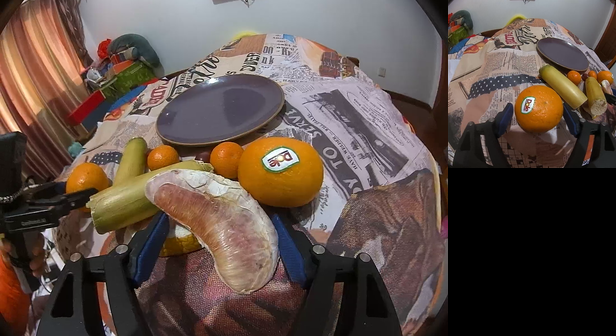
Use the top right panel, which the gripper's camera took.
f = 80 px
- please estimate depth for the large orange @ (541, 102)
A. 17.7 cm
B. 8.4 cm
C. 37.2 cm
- B
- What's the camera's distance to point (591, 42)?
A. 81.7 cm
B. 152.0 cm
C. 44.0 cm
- B
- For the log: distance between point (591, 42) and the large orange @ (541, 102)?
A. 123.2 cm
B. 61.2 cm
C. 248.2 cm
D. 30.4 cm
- C
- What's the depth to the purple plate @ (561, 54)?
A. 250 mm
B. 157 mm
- A
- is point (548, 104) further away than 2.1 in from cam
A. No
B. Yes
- B
